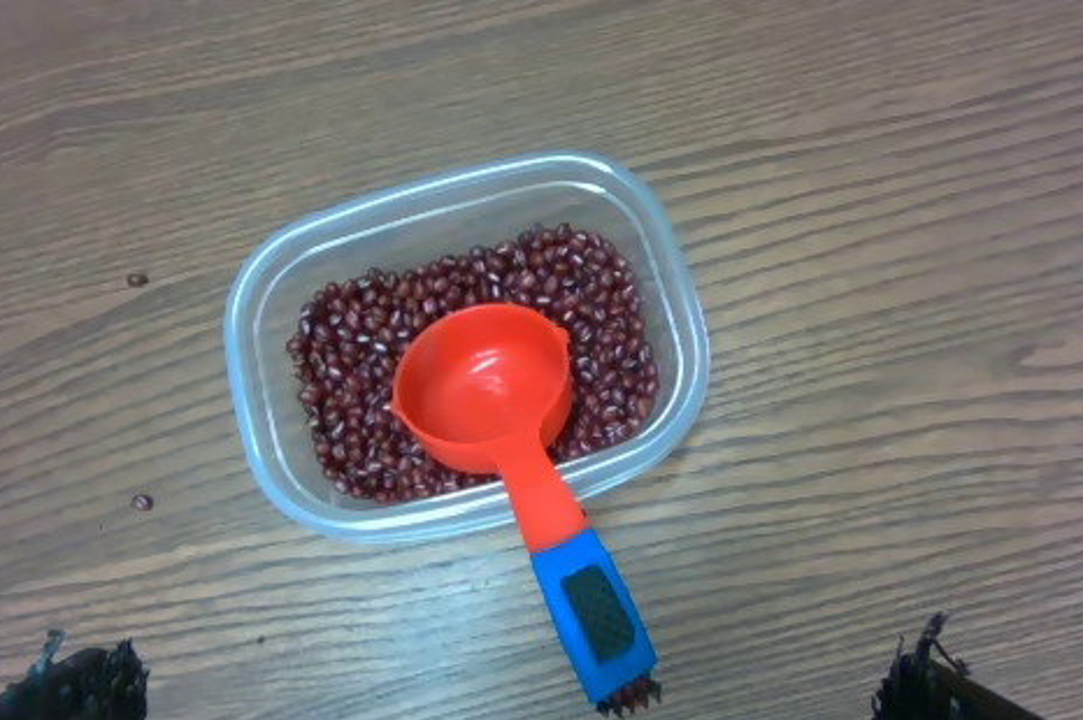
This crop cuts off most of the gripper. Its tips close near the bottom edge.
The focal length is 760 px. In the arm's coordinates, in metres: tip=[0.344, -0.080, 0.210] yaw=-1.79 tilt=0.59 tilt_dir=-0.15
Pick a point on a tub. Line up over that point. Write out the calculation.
Tub: at (256, 382)
Going straight down, the gripper lands at: (540, 604)
Gap right in the image ≈ -0.099 m
Gap up in the image ≈ 0.071 m
Image right, in the arm's axes = (cos(yaw), sin(yaw)) = (cos(-1.79), sin(-1.79)) = (-0.217, -0.976)
Image up, in the arm's axes = (-sin(yaw), cos(yaw)) = (0.976, -0.217)
Move = gap right · image right + gap up · image up = -0.099 · (-0.217, -0.976) + 0.071 · (0.976, -0.217) = (0.091, 0.081) m
Target = tip + move = (0.344, -0.080) + (0.091, 0.081) = (0.435, 0.001) m
Distance to move = √(0.091² + 0.081²) = 0.122 m
Already lined up (within 0.02 m)? 0.122 ≥ 0.02, so no
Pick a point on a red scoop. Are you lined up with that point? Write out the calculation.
Red scoop: at (484, 382)
Going straight down, the gripper lands at: (540, 604)
Gap right in the image ≈ -0.023 m
Gap up in the image ≈ 0.078 m
Image right, in the arm's axes = (cos(yaw), sin(yaw)) = (cos(-1.79), sin(-1.79)) = (-0.217, -0.976)
Image up, in the arm's axes = (-sin(yaw), cos(yaw)) = (0.976, -0.217)
Move = gap right · image right + gap up · image up = -0.023 · (-0.217, -0.976) + 0.078 · (0.976, -0.217) = (0.081, 0.006) m
Target = tip + move = (0.344, -0.080) + (0.081, 0.006) = (0.425, -0.074) m
Distance to move = √(0.081² + 0.006²) = 0.081 m
Lined up (within 0.02 m)? 0.081 ≥ 0.02, so no
